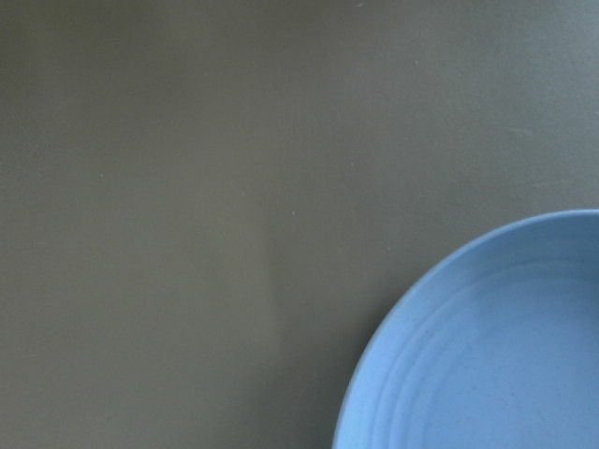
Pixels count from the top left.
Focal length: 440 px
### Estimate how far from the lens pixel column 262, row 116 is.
21.1 cm

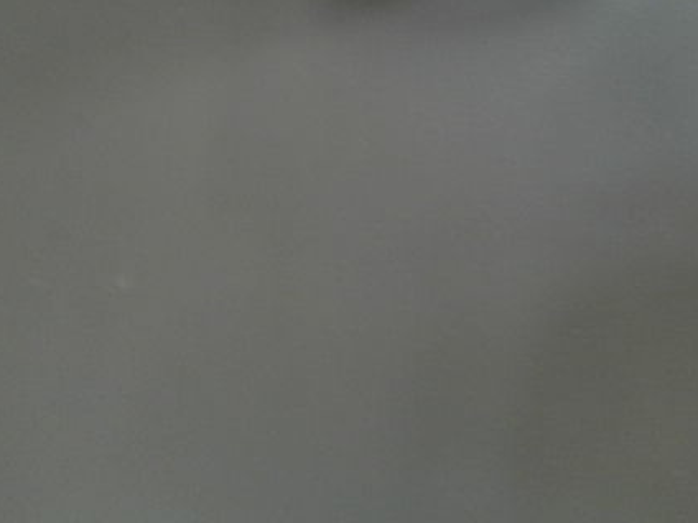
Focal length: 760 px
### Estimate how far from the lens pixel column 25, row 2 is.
31.2 cm

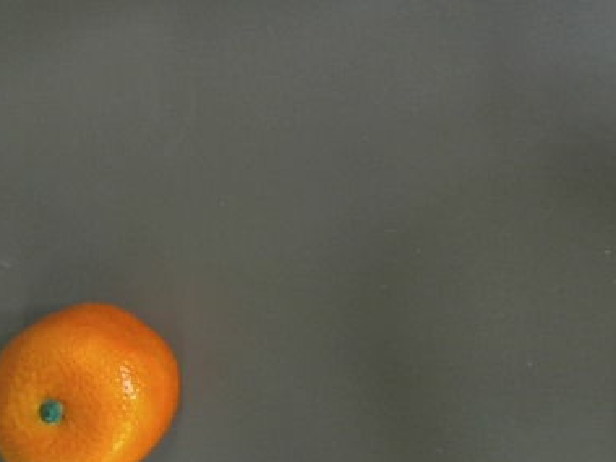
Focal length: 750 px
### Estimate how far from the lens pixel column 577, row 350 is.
31.2 cm

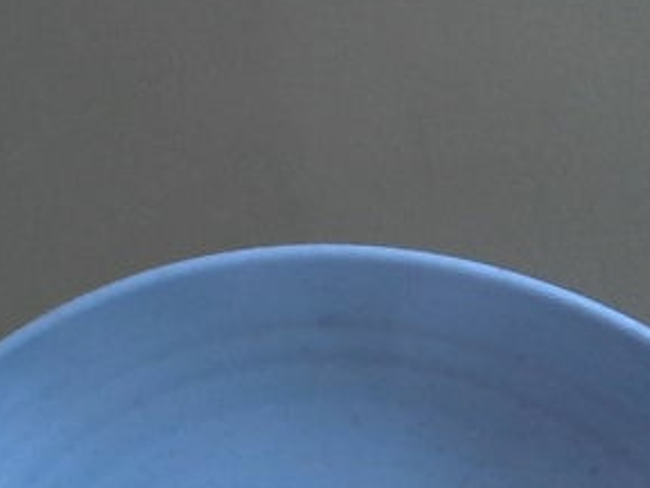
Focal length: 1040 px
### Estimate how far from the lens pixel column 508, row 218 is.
21.8 cm

